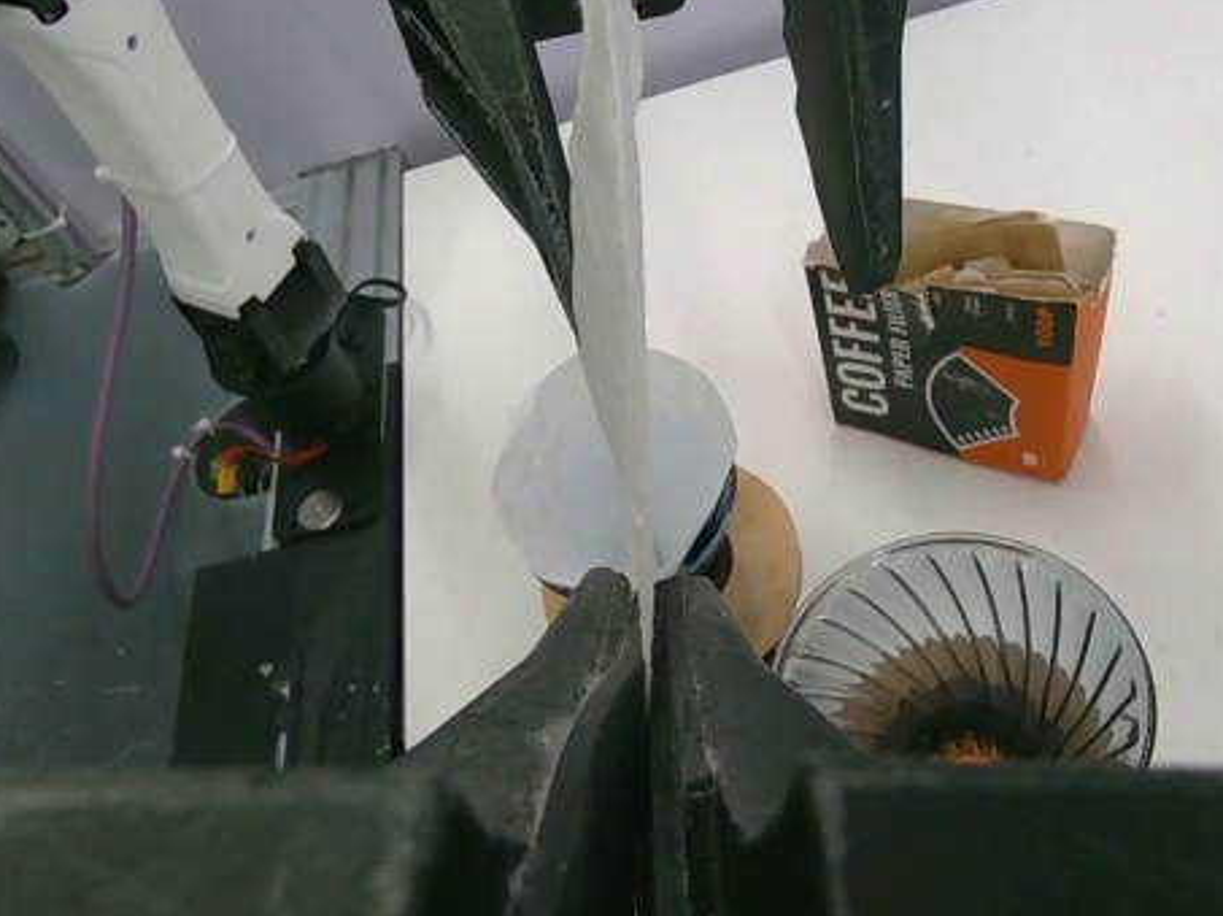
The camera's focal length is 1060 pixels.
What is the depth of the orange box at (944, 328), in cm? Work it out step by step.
True size ≈ 14.0 cm
Edges: (813, 306), (1098, 355)
Apparent size = √((1098 − 813)² + (355 − 306)²) = 289 px
Distance from the camera = focal length × true size / apparent size = 1060 × 14.0 / 289 = 51.3 cm
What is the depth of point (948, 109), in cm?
76.9
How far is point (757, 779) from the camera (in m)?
0.075
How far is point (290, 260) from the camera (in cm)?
60.0
